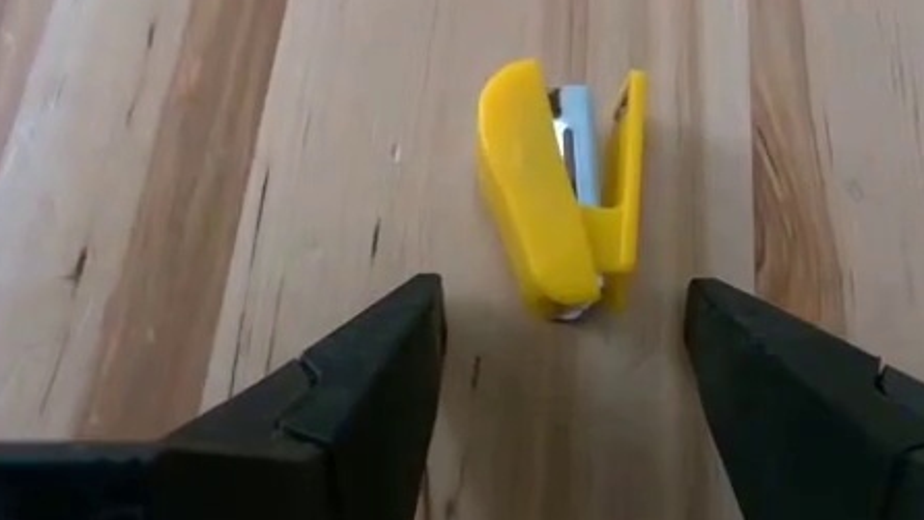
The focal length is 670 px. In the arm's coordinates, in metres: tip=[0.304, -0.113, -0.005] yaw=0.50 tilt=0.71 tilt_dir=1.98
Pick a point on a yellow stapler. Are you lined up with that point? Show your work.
Yellow stapler: pixel (560, 193)
Spot straight below the gripper: (568, 321)
Offset right in the picture ≈ -0.003 m
Offset up in the picture ≈ 0.015 m
Picture right, in the arm's axes = (cos(yaw), sin(yaw)) = (cos(0.50), sin(0.50)) = (0.878, 0.479)
Picture up, in the arm's axes = (-sin(yaw), cos(yaw)) = (-0.479, 0.878)
Move = offset right * picture right + offset up * picture up = -0.003 * (0.878, 0.479) + 0.015 * (-0.479, 0.878) = (-0.010, 0.012) m
Goal = tip + move = (0.304, -0.113) + (-0.010, 0.012) = (0.294, -0.101) m
Distance to move = sqrt((-0.010)^2 + 0.012^2) = 0.016 m
Lined up (within 0.02 m)? 0.016 < 0.02, so yes
